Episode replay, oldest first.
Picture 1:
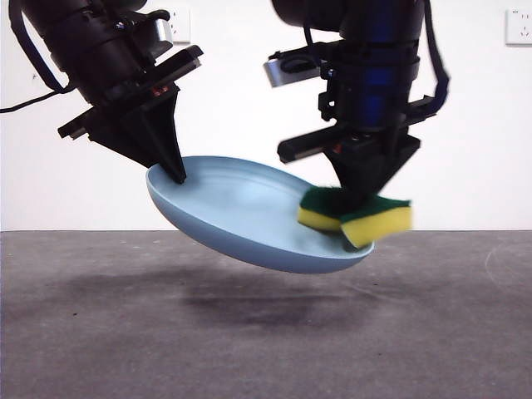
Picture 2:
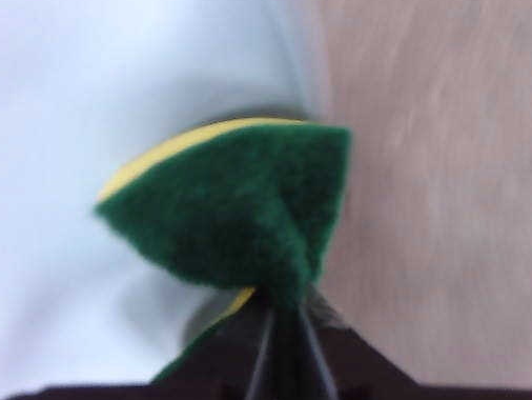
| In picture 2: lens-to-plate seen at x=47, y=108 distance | 8 inches |
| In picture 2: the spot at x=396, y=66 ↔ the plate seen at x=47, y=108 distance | 7 inches |
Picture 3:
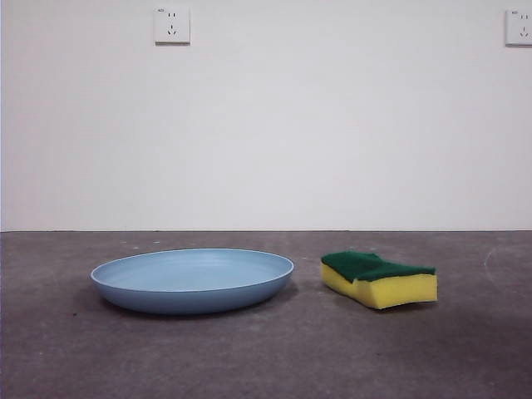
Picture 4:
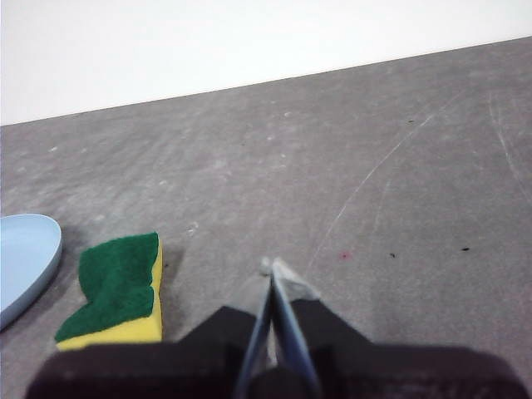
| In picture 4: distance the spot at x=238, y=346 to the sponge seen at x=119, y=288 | 9 inches |
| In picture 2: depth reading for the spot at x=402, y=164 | 10 inches |
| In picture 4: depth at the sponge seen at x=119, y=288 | 11 inches |
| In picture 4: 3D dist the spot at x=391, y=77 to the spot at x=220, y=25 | 13 inches |
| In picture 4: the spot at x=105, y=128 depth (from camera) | 28 inches |
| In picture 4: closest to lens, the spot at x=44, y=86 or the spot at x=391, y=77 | the spot at x=391, y=77 |
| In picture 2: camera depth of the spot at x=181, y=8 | 8 inches |
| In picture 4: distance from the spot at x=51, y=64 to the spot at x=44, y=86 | 2 inches |
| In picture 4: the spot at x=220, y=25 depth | 28 inches |
